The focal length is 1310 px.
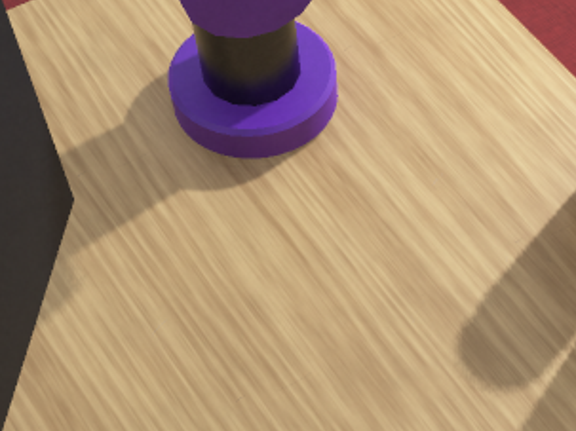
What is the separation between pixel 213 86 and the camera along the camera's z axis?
106.1cm

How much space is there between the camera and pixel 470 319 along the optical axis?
0.964 metres

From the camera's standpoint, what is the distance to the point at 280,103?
1.061 metres

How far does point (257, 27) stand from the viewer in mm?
973

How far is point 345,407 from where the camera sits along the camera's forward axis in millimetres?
930
